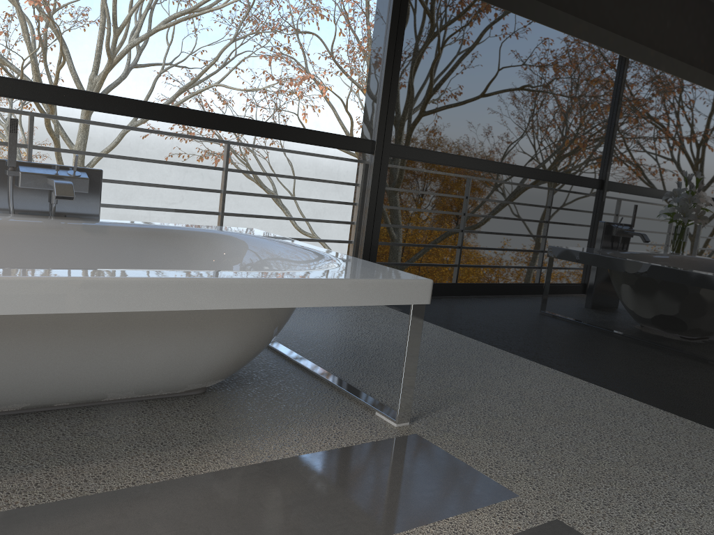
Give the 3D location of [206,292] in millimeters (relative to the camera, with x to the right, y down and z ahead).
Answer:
(-386, 81, 1590)

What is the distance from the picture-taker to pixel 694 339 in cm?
250

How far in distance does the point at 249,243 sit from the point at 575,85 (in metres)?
1.72

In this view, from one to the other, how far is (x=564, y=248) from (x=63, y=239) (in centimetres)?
223

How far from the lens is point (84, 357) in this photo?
5.62 ft

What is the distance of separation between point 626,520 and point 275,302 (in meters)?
1.10

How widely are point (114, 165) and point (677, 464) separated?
417 cm

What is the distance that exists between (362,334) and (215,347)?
144 centimetres

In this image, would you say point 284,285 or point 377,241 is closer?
point 284,285

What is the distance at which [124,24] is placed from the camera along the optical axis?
1380cm

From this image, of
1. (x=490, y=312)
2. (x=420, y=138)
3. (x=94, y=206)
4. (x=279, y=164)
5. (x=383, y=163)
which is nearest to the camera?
(x=94, y=206)

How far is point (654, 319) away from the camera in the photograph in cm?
263

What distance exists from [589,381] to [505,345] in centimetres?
51

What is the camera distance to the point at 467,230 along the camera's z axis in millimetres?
3530

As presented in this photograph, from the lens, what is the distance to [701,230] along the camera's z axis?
8.16 ft

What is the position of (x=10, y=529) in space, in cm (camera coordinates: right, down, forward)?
(-72, 55, 128)

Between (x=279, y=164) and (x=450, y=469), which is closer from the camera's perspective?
(x=450, y=469)

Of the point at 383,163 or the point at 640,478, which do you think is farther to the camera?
the point at 383,163

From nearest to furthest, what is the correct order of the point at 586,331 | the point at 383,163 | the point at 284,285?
the point at 284,285
the point at 586,331
the point at 383,163

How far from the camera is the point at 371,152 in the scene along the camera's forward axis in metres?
4.16

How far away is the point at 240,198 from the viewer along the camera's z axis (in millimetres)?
5393

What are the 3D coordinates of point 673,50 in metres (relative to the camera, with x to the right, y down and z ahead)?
(1.33, -0.89, 2.60)

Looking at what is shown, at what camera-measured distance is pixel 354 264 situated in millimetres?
2191
